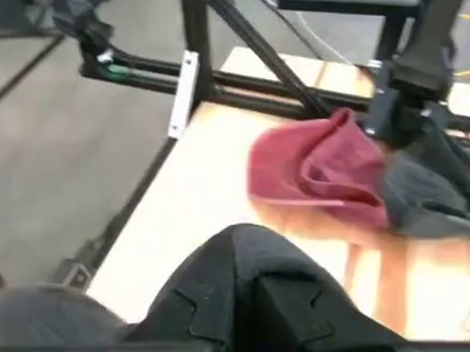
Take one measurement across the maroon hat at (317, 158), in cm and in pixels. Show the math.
Physical span ~ 19.9 cm
Opposite edges: (254, 145), (382, 172)
Span in the image = sqrt((382 - 254)**2 + (172 - 145)**2) = 131 px
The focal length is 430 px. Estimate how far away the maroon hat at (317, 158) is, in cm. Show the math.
Depth = focal length * physical span / span in the image = 430 * 19.9 / 131 = 65.3 cm
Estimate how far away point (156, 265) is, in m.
0.611
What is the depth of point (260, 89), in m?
0.821
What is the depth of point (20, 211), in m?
1.802
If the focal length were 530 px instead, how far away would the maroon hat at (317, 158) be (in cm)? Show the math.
Depth = focal length * physical span / span in the image = 530 * 19.9 / 131 = 80.5 cm
